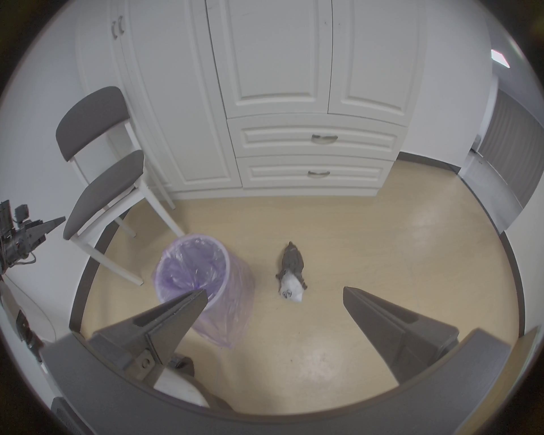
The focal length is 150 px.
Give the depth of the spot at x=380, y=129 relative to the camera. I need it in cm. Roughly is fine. 48
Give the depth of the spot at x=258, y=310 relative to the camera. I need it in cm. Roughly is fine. 48
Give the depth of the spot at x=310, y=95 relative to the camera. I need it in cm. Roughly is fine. 43
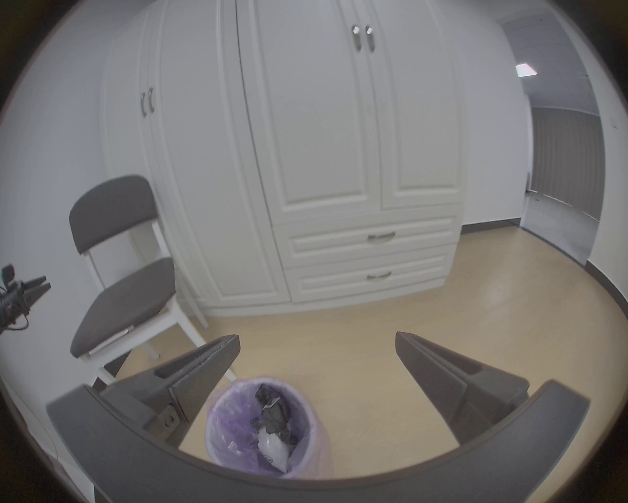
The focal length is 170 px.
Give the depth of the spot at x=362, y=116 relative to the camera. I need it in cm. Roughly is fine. 43
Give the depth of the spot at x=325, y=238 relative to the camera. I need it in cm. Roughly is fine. 62
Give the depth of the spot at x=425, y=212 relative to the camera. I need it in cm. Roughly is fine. 57
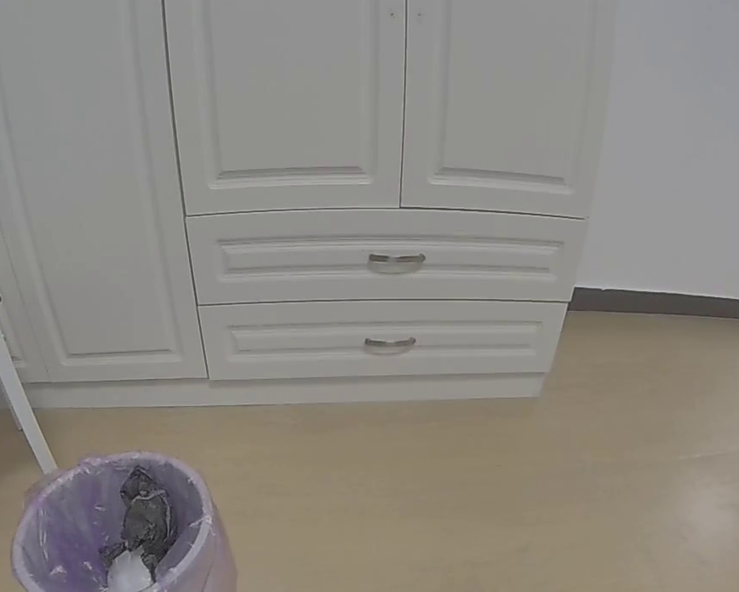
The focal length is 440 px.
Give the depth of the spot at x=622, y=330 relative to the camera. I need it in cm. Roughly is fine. 152
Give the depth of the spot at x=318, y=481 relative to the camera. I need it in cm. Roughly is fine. 77
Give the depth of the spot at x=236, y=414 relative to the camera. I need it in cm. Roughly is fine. 95
